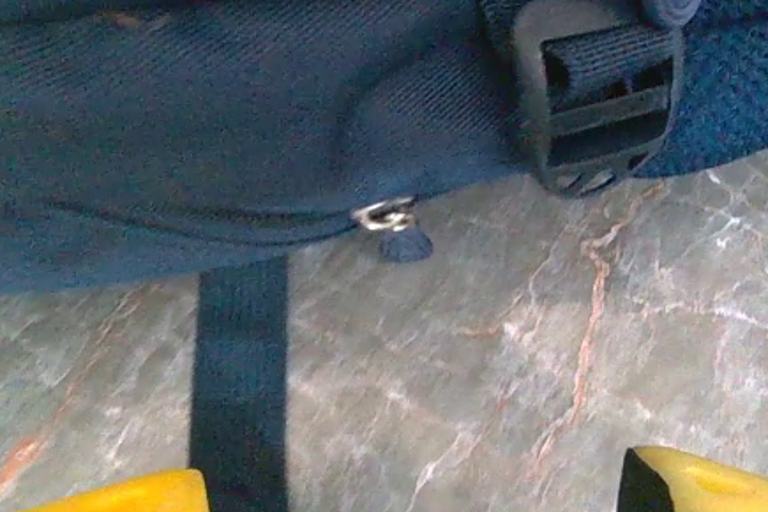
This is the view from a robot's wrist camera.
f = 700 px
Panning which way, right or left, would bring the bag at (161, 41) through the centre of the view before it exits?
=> left
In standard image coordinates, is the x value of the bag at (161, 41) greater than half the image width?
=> no
